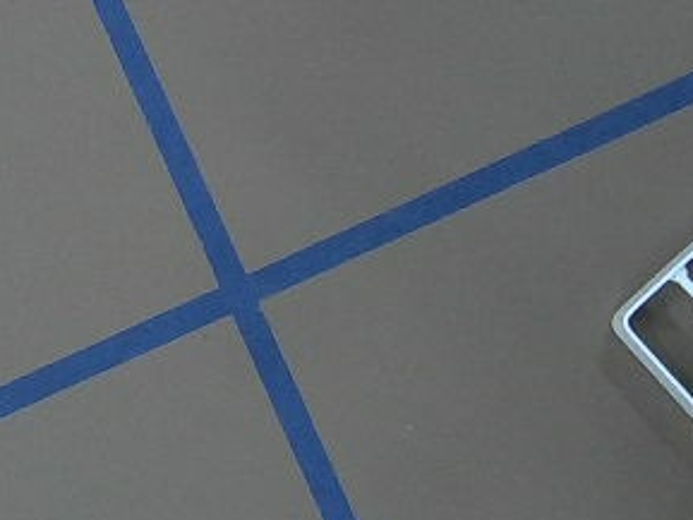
* **camera-to-surface at x=404, y=140 distance:** 39cm
* **depth to the surface at x=219, y=82:** 39cm
* **est. distance the surface at x=660, y=466 to the surface at x=497, y=276:** 8cm
* **the surface at x=147, y=118 range from camera:** 39cm
* **lens-to-surface at x=660, y=466 distance:** 39cm
* **dist the surface at x=468, y=250 to the surface at x=219, y=82:** 11cm
